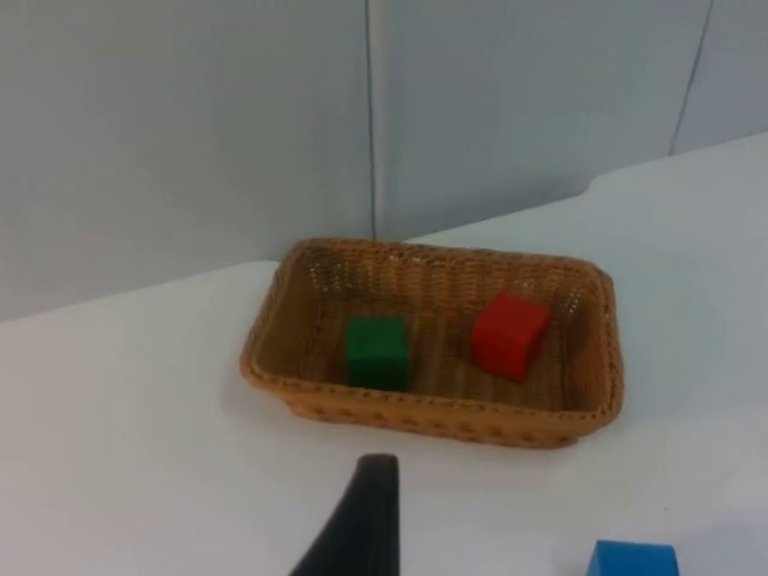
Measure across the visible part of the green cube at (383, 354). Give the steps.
Physical size ≈ 4.9 cm
Edges: (346, 354), (408, 354)
Size in the image = 408 - 346 = 62 px
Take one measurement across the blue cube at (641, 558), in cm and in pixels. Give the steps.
Physical size ≈ 5.2 cm
Edges: (592, 558), (676, 558)
Size in the image = 676 - 592 = 84 px
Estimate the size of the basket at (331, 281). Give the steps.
Physical size ≈ 29.2 cm
Edges: (254, 325), (621, 359)
Size in the image = sqrt((621 - 254)^2 + (359 - 325)^2) = 369 px
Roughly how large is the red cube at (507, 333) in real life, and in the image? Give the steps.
Physical size ≈ 6.7 cm
Edges: (491, 373), (521, 299)
Size in the image = sqrt((521 - 491)^2 + (373 - 299)^2) = 80 px
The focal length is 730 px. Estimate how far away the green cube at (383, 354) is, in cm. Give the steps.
Depth = focal length * physical size / size in the image = 730 * 4.9 / 62 = 57.7 cm
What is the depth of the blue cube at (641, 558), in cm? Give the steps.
Depth = focal length * physical size / size in the image = 730 * 5.2 / 84 = 45.2 cm
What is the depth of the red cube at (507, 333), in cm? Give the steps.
Depth = focal length * physical size / size in the image = 730 * 6.7 / 80 = 61.1 cm
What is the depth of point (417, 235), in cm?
83.7
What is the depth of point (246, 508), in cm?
55.0
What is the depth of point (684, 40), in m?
0.81
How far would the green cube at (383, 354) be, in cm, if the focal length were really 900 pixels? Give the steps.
Depth = focal length * physical size / size in the image = 900 * 4.9 / 62 = 71.1 cm
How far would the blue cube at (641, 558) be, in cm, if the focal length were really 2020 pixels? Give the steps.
Depth = focal length * physical size / size in the image = 2020 * 5.2 / 84 = 125.0 cm
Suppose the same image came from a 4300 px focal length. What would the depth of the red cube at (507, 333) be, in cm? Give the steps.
Depth = focal length * physical size / size in the image = 4300 * 6.7 / 80 = 360.1 cm
